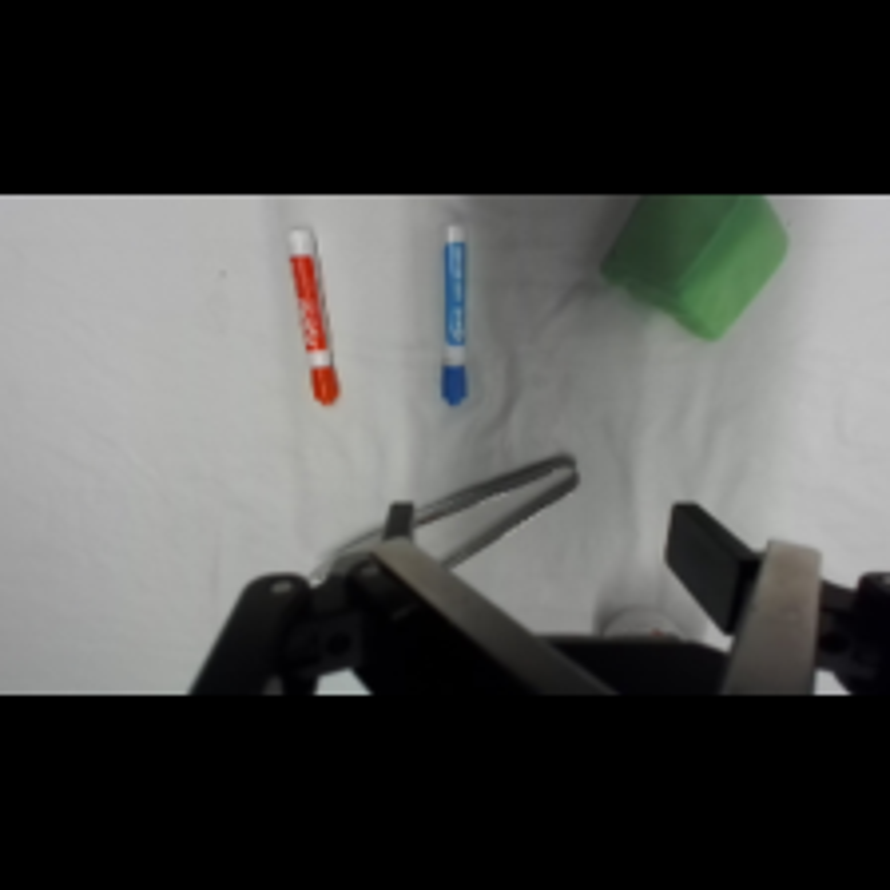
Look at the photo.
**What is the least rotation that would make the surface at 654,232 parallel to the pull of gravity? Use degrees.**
42

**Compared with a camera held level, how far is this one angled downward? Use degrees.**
73

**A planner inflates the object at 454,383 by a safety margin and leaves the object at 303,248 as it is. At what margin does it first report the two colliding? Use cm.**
8.1

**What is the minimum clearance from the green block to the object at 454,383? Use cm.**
9.6

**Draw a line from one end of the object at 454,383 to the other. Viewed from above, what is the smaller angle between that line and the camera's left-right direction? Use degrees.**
89

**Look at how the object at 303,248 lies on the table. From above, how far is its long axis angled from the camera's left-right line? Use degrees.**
84

